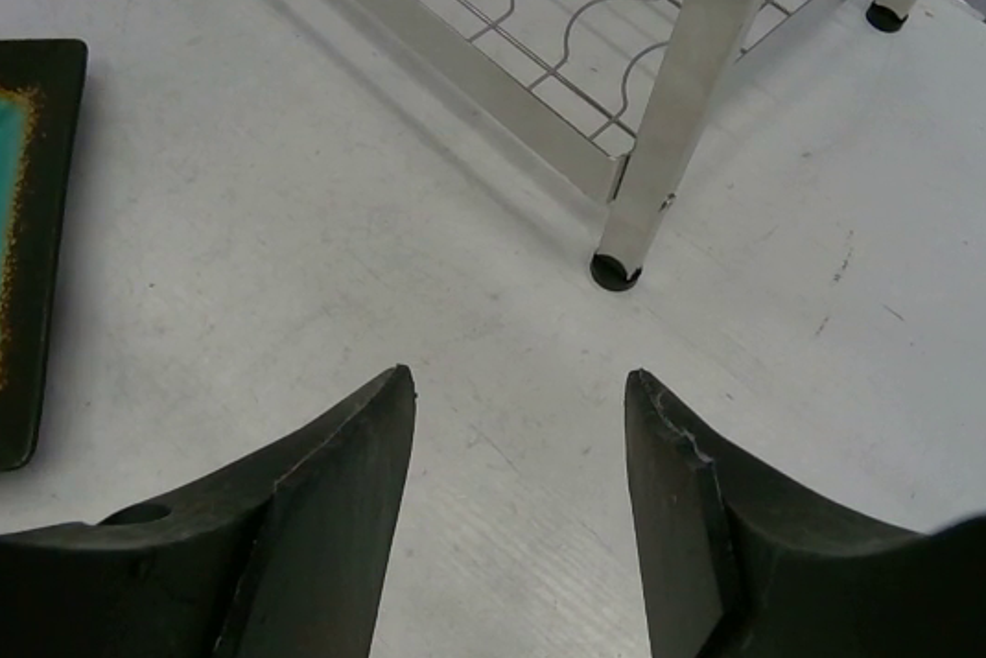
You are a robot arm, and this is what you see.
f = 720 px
If the gripper were moved 9 centimetres forward, would its fingertips pass beyond the square green dish at pixel (21,89)?
A) No B) Yes
Answer: A
Which direction should the gripper move sideways to give the square green dish at pixel (21,89) a wide berth?
A) left B) right
Answer: B
